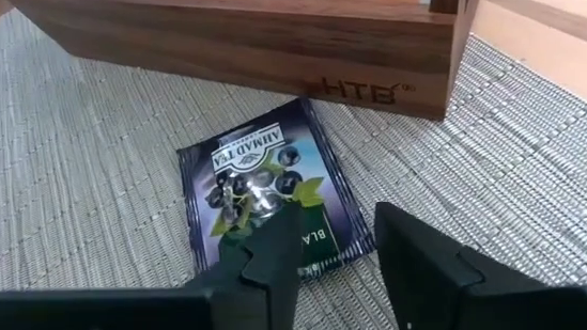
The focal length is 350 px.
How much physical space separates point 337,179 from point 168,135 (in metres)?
0.101

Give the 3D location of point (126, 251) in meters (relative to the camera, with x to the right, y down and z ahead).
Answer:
(-0.075, 0.039, 0.160)

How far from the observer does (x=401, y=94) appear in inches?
5.32

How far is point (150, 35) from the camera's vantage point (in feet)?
0.593

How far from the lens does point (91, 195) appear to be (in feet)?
0.602

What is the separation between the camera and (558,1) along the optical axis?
0.151 m

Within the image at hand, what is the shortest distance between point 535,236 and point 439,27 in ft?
0.246

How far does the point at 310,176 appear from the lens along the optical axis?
5.42 inches

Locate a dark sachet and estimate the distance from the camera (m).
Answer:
[273, 193], 0.138 m

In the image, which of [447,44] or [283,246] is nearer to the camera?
[283,246]

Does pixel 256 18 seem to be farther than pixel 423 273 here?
Yes

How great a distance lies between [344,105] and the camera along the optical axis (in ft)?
0.517

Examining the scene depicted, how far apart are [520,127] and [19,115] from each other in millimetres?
296

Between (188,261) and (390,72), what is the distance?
0.365ft

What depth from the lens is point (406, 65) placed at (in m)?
0.121

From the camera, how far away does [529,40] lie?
5.75 inches

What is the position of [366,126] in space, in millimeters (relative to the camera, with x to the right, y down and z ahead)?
(32, -17, 149)

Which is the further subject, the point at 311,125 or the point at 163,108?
the point at 163,108
